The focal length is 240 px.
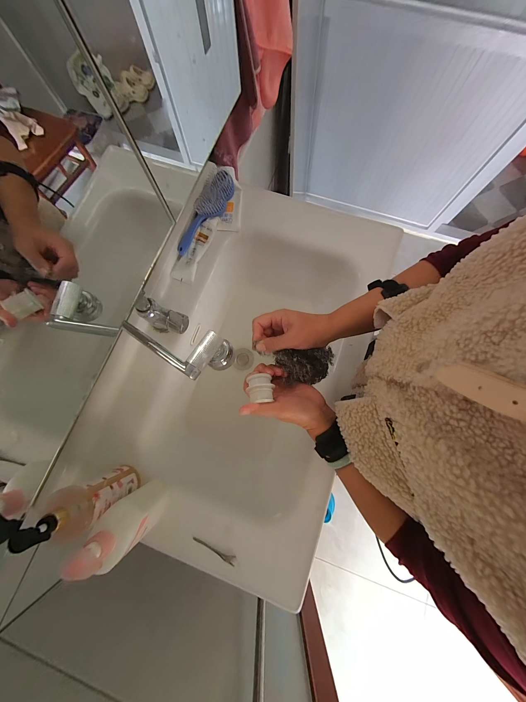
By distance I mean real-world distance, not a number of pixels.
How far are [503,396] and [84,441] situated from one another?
60.8 cm

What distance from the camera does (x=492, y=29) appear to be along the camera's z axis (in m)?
0.774

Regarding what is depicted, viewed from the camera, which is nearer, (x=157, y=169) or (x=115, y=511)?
(x=115, y=511)

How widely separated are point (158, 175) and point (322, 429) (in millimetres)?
709

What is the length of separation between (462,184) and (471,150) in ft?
0.577

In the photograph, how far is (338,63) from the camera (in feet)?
3.173

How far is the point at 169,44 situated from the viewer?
3.810 ft

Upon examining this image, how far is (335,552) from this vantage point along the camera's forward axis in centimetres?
118.3

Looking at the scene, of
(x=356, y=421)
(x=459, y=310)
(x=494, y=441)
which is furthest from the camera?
(x=356, y=421)

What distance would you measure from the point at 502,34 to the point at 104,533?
66.22 inches

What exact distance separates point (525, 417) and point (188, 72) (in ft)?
6.531

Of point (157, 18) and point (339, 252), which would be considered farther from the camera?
point (157, 18)

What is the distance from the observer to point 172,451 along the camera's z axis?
0.522 m

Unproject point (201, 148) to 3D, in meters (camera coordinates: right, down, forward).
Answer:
(-0.429, -1.422, 1.663)

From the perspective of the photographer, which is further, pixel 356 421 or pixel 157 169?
pixel 157 169

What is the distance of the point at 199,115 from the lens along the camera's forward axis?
148.6cm

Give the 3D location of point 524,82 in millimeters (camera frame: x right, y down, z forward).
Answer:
(952, -977, 863)

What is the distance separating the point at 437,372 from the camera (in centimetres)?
21.2

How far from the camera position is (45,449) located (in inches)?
19.17

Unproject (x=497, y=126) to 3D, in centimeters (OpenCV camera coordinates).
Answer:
(100.3, -96.1, 101.6)

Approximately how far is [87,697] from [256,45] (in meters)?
1.295

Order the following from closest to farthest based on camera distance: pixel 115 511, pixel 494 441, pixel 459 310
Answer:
pixel 494 441 → pixel 459 310 → pixel 115 511

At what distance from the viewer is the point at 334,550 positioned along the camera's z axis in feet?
3.892
